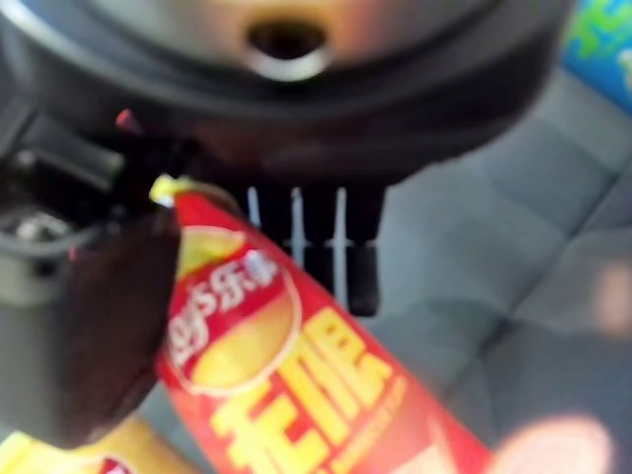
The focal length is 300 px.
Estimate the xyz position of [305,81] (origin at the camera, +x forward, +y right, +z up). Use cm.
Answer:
(5.1, -0.2, 2.8)

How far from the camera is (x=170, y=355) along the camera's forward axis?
0.07 meters

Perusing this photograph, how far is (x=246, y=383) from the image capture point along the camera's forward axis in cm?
7.1

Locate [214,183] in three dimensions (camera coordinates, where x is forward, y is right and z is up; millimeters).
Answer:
(86, -29, 19)

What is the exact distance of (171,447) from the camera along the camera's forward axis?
0.14 meters

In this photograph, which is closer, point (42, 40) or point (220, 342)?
point (42, 40)

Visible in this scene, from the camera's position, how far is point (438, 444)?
7.1cm

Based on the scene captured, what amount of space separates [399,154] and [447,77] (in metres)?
0.02

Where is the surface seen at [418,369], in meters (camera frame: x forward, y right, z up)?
(0.253, 0.088, -0.104)

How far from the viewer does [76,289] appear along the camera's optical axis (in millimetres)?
56

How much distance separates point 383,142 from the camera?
0.06 m

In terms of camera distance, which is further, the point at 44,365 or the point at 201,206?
the point at 201,206

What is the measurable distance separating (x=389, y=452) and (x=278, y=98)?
0.258 ft

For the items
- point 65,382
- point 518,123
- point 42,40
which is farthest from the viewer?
point 518,123

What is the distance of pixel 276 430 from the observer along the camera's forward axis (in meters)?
0.07

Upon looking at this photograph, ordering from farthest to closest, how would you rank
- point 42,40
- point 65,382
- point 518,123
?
point 518,123 → point 65,382 → point 42,40

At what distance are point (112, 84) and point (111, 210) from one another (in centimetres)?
2.2

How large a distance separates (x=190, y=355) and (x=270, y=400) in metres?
0.02

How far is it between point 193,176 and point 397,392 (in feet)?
0.24

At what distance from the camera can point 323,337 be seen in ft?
0.25

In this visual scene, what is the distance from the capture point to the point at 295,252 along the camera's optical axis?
0.12 metres

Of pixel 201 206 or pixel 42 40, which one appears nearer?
pixel 42 40
